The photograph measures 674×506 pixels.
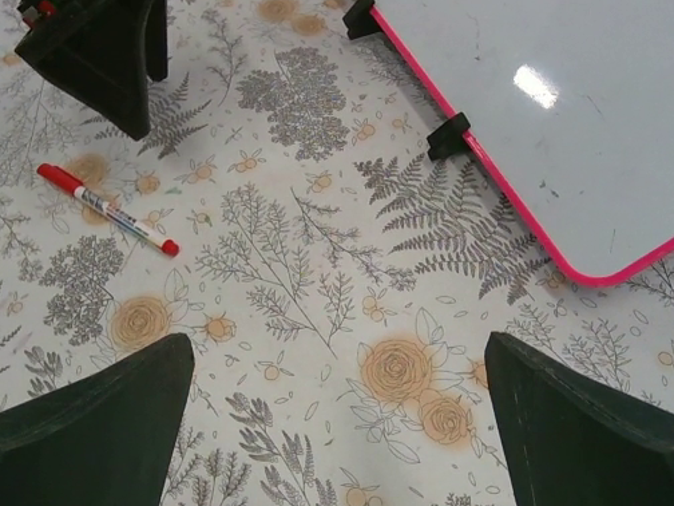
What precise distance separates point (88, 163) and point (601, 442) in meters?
0.429

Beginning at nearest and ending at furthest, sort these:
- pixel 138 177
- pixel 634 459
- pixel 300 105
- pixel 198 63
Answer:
pixel 634 459
pixel 138 177
pixel 300 105
pixel 198 63

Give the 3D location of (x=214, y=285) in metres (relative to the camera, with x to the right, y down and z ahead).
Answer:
(-0.083, 0.022, 0.357)

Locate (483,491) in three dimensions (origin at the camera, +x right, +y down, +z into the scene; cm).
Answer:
(8.0, 13.0, 27.9)

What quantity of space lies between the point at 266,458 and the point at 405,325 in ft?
0.380

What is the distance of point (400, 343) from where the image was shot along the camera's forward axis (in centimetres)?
32.6

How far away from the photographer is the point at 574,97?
33.4 centimetres

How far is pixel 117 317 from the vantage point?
350 millimetres

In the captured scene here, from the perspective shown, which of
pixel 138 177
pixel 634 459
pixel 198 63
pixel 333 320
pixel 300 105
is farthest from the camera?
pixel 198 63

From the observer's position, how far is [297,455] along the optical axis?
0.296 m

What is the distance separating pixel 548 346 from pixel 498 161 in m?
0.125

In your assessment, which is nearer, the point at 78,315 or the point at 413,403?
the point at 413,403

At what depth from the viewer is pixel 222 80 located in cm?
46.0

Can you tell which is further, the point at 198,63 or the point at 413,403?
the point at 198,63

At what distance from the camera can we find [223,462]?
0.298 m

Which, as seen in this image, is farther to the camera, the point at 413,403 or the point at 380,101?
the point at 380,101

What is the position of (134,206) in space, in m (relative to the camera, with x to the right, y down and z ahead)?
(-0.152, -0.034, 0.397)

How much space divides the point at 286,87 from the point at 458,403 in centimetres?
29.3

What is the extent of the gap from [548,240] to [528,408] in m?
0.232

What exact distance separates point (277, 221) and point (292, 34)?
20.4cm

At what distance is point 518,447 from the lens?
119mm

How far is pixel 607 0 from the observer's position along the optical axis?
33.7 cm

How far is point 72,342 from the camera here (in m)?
0.344
